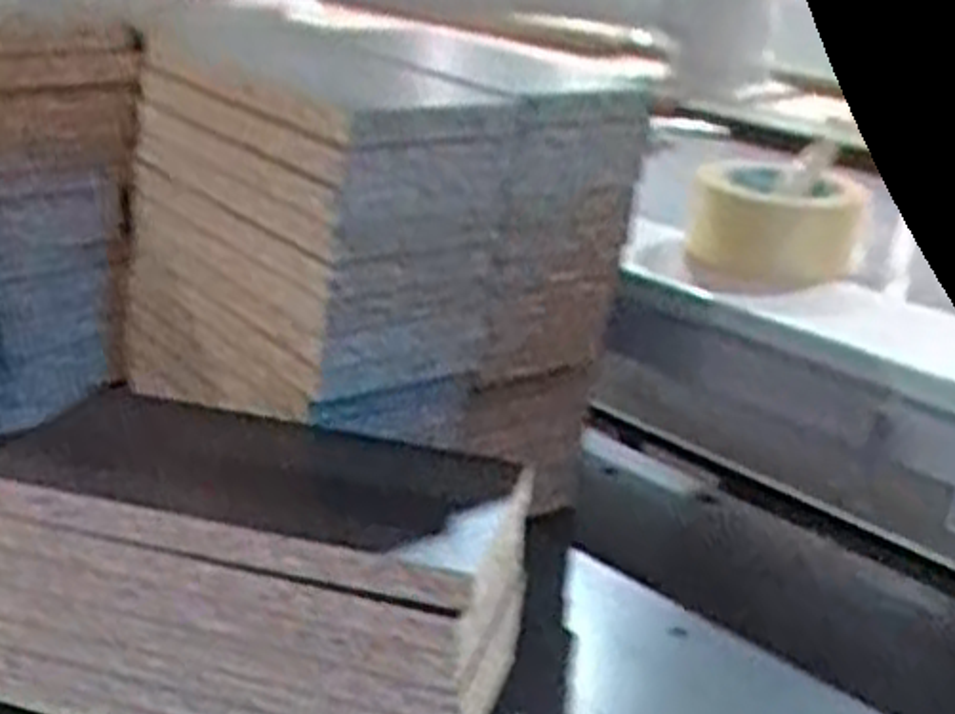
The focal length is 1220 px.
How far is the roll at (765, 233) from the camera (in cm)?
78.9
